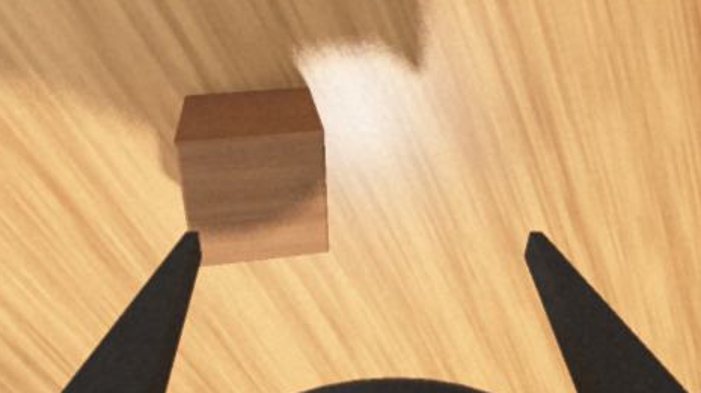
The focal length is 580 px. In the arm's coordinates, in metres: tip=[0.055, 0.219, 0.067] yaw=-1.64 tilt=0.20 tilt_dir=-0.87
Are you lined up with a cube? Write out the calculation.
Cube: at (254, 175)
Spot straight below the gripper: (328, 139)
Gap right in the picture ≈ -0.030 m
Gap up in the picture ≈ 0.009 m (measured parallel to the ground, though from here the point appears below the landing spot)
Picture right, in the arm's axes = (cos(yaw), sin(yaw)) = (cos(-1.64), sin(-1.64)) = (-0.069, -0.998)
Picture up, in the arm's axes = (-sin(yaw), cos(yaw)) = (0.998, -0.069)
Move = gap right × picture right + gap up × picture up = -0.030 × (-0.069, -0.998) + 0.009 × (0.998, -0.069) = (0.011, 0.029) m
Target = tip + move = (0.055, 0.219) + (0.011, 0.029) = (0.066, 0.248) m
Distance to move = √(0.011² + 0.029²) = 0.031 m
Lined up (within 0.02 m)? 0.031 ≥ 0.02, so no
